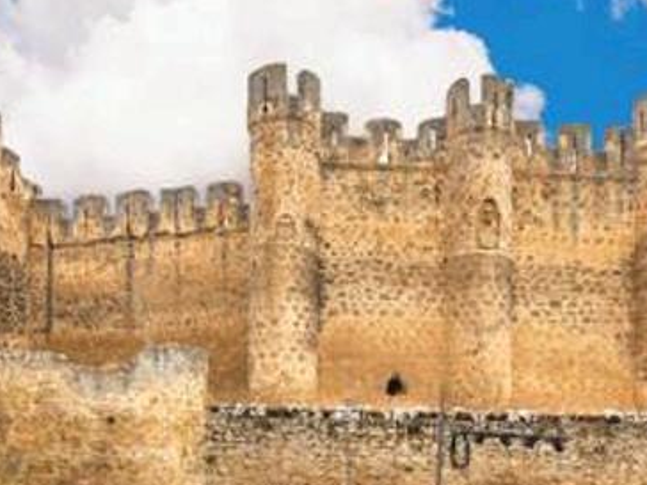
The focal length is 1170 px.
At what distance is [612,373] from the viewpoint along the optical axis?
35.5 m

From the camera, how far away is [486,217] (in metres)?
34.3

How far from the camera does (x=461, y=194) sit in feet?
113

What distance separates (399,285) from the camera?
114 feet

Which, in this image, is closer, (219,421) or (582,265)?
(219,421)

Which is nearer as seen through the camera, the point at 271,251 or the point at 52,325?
the point at 271,251

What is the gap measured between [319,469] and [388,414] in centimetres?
194

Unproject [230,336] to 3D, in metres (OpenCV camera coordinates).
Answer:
(-2.93, 2.98, 36.79)

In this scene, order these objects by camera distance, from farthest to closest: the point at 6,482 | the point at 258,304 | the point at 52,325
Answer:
the point at 52,325, the point at 258,304, the point at 6,482

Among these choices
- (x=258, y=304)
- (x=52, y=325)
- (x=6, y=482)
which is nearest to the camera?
(x=6, y=482)

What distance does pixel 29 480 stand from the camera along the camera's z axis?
23774 millimetres

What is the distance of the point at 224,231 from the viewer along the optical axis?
37.7 meters

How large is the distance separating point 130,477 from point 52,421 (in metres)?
1.97

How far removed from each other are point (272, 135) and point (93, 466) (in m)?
13.1

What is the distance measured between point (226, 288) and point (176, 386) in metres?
12.8

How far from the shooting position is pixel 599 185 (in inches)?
1437

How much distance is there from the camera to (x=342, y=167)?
35.6 meters

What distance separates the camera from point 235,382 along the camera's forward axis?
118 ft

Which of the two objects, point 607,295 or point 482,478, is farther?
point 607,295

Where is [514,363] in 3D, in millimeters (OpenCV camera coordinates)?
(5766, 3652, 34995)

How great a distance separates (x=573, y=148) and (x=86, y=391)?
18.8m

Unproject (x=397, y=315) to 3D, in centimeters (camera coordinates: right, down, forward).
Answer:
(220, 218, 3470)

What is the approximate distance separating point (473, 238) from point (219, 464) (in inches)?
492
